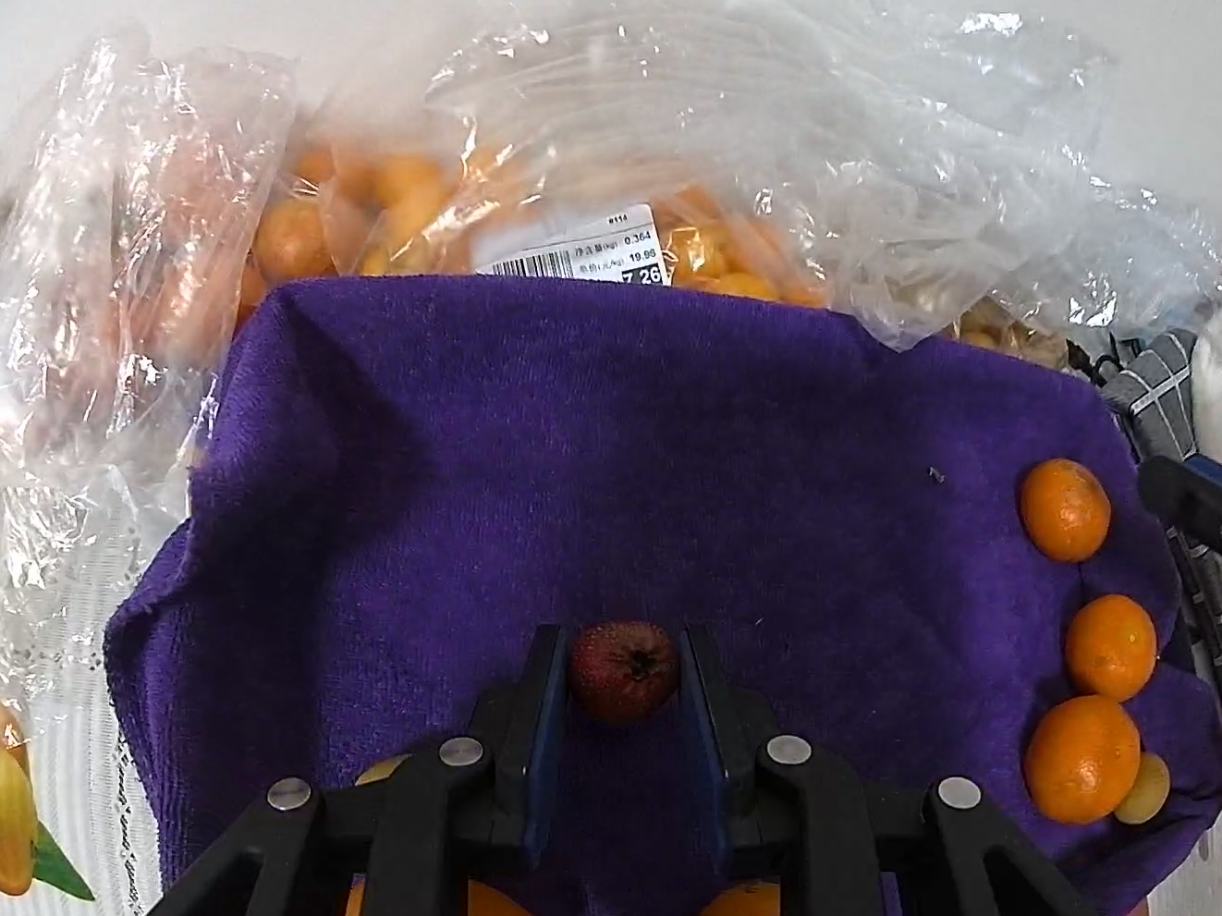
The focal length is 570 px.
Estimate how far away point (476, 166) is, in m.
0.140
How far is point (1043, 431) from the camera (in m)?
0.196
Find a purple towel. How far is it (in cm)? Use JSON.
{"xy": [613, 468], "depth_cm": 15.7}
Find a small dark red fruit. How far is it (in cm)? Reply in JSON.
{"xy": [627, 668], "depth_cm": 11.1}
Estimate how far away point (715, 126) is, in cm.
15.8
